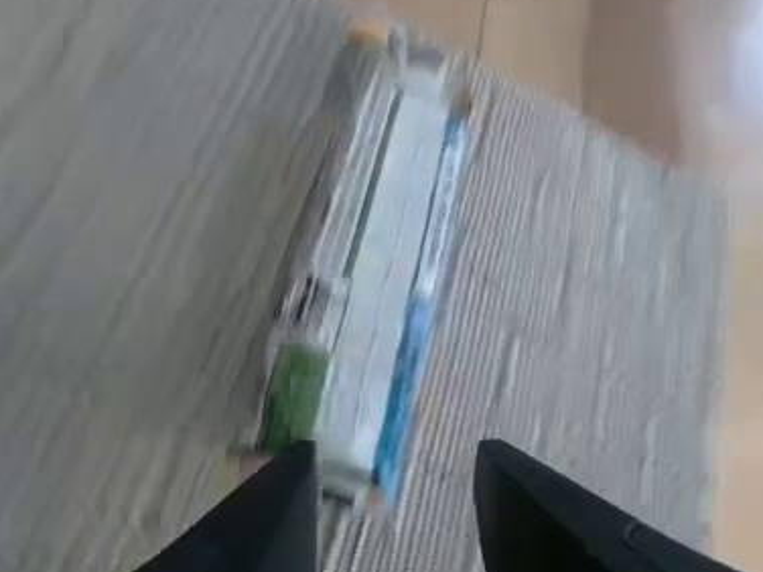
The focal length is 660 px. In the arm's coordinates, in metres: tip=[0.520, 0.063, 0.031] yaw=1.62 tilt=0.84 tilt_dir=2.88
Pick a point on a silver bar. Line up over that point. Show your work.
Silver bar: pixel (366, 270)
Where the gripper would land: (357, 492)
Offset right in the picture: about 0.001 m
Offset up in the picture: about 0.048 m
Picture right, in the arm's axes = (cos(yaw), sin(yaw)) = (cos(1.62), sin(1.62)) = (-0.049, 0.999)
Picture up, in the arm's axes = (-sin(yaw), cos(yaw)) = (-0.999, -0.049)
Move = offset right * picture right + offset up * picture up = 0.001 * (-0.049, 0.999) + 0.048 * (-0.999, -0.049) = (-0.048, -0.001) m
Goal = tip + move = (0.520, 0.063) + (-0.048, -0.001) = (0.472, 0.062) m
Length of the move = sqrt((-0.048)^2 + (-0.001)^2) = 0.048 m
Lined up already (within 0.02 m)? 0.048 >= 0.02, so no
